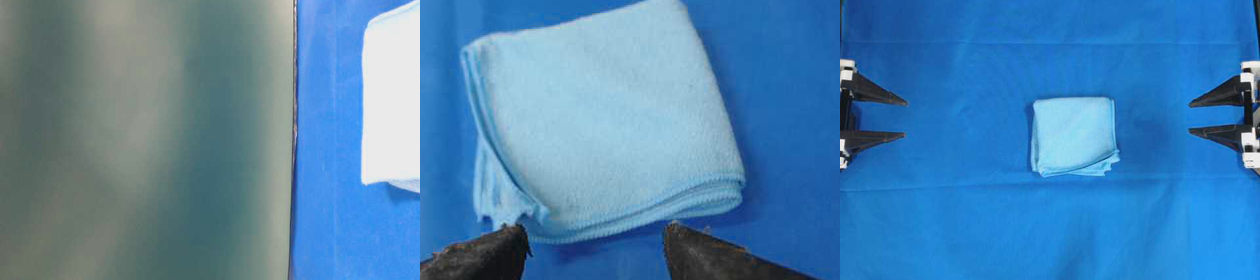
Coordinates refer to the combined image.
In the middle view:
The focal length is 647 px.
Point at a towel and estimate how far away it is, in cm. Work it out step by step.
Position in the image: (603, 114)
Endpoints: (476, 154), (720, 96)
Size in pixels = √((720 - 476)² + (154 - 96)²) = 251 px
Actual size ≈ 14.7 cm
Depth = focal length × actual size / size in pixels = 647 × 14.7 / 251 = 37.9 cm
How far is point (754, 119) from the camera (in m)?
0.387
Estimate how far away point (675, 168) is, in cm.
35.5
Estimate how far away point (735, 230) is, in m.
0.347
